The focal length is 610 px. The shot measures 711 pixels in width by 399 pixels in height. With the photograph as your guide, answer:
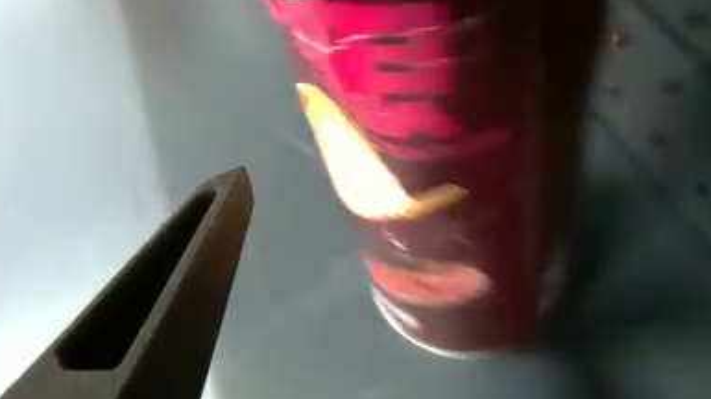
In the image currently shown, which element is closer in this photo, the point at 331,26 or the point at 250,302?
the point at 331,26

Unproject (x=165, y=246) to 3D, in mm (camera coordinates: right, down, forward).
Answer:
(-30, 8, 102)

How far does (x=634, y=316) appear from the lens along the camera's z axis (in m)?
0.19

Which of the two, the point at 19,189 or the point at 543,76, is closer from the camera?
the point at 543,76

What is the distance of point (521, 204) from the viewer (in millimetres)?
123

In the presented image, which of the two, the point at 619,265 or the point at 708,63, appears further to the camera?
the point at 619,265

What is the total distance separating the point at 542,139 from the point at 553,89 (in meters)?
0.01

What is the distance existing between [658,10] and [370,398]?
156 mm

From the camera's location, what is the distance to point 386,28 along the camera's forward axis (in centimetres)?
8.4

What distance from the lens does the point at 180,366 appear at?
0.305ft

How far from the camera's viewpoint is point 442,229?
12.8cm

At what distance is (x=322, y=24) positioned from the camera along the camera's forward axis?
3.46 inches

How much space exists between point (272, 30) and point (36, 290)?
16.0cm

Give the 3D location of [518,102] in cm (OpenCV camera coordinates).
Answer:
(2.7, -1.6, 9.9)

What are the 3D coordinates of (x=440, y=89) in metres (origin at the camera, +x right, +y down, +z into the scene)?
(0.013, -0.017, 0.093)

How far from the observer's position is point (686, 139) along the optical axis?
0.18 metres

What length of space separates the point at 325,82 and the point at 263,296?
0.15 m

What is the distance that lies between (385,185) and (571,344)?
113 mm

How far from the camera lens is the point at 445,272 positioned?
0.14 m

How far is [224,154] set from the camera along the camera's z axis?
10.92 inches

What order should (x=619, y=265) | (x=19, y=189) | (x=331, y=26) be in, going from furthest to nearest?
(x=19, y=189), (x=619, y=265), (x=331, y=26)

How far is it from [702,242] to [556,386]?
0.07 m

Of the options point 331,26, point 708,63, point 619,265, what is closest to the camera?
point 331,26
